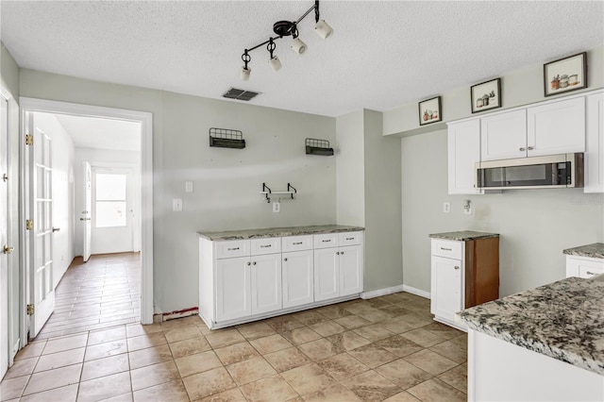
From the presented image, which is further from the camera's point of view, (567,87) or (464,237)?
(464,237)

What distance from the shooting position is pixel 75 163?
6.98 meters

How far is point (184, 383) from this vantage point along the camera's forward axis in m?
2.21

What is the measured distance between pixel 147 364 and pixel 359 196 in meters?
2.75

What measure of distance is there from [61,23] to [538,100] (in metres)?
3.52

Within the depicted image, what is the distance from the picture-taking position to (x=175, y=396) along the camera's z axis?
2.07 m

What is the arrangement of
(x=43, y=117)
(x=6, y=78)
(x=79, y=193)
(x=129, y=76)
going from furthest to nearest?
(x=79, y=193)
(x=43, y=117)
(x=129, y=76)
(x=6, y=78)

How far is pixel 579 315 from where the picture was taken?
38.4 inches

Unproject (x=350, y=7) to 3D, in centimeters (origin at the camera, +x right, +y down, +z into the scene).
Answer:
(28, -111, 192)

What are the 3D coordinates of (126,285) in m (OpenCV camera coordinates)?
(-2.45, 1.18, 4.69)

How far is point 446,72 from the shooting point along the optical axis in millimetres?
2926

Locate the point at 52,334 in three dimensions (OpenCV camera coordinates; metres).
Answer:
(-2.23, 1.20, 3.00)

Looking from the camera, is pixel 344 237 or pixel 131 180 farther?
pixel 131 180

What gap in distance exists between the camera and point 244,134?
150 inches

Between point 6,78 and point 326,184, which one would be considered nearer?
point 6,78

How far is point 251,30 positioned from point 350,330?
8.47 ft

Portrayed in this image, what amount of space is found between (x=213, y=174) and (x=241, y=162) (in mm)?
341

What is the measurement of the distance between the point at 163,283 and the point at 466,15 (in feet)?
10.9

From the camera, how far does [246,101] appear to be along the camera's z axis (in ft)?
12.2

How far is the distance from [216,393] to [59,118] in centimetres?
462

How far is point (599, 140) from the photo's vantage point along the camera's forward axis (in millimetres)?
2434

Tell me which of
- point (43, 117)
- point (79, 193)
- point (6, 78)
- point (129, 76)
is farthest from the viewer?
point (79, 193)

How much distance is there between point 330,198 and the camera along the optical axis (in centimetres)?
442
